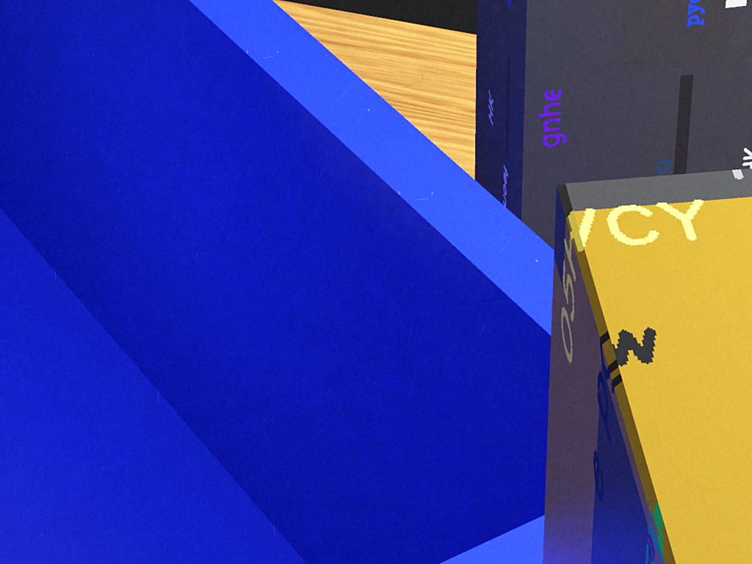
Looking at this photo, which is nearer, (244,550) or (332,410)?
(332,410)

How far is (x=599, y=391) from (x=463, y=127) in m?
0.390

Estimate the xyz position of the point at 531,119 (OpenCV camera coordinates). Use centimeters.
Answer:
(3.0, -3.2, 49.1)

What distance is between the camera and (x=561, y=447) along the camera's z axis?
0.288 m

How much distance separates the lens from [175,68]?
1.590ft

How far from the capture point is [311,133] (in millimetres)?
441

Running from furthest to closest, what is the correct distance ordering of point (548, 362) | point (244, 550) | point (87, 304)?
point (87, 304) → point (244, 550) → point (548, 362)

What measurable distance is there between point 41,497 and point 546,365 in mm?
172

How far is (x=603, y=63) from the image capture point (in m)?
0.486

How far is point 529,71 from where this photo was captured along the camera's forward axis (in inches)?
19.05

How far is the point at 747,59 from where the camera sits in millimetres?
492

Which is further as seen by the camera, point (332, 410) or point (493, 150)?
point (493, 150)

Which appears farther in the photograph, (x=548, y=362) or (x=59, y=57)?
(x=59, y=57)

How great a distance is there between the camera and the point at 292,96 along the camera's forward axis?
0.442m

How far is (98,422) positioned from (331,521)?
0.077 m

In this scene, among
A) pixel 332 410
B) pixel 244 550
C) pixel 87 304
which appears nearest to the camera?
pixel 332 410

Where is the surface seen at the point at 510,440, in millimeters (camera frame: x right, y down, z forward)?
(22, 26, 415)

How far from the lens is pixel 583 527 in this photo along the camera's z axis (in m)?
0.276

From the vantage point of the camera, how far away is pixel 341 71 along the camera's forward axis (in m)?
0.448

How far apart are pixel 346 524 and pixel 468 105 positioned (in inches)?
7.43

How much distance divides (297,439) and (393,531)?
3.6 cm

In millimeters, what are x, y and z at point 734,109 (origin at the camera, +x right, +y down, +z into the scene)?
(71, -34, 498)

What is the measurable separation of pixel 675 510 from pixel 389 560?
24.7 cm
